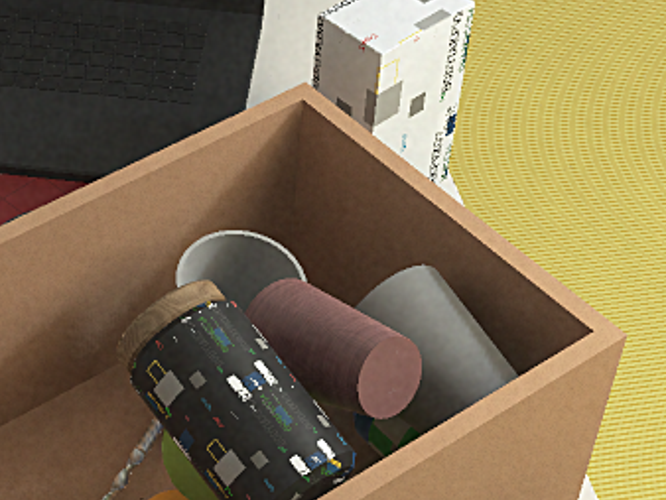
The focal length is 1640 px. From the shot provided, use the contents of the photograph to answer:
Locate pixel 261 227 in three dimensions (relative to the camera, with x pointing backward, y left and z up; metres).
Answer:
(-1.190, 0.052, 0.017)

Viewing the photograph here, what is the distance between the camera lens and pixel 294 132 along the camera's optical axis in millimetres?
1151

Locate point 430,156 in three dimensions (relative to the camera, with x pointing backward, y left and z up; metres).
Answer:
(-1.309, -0.076, 0.073)

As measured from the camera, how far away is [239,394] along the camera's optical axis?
2.923 ft

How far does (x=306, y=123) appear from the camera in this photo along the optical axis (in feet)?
3.754

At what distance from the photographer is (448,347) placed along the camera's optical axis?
1.011m

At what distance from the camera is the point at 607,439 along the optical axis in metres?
2.147

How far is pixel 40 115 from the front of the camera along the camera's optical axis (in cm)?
135.2

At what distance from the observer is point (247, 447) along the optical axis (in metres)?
0.882

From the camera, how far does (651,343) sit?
2.278 meters

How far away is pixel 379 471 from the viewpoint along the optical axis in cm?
90.2
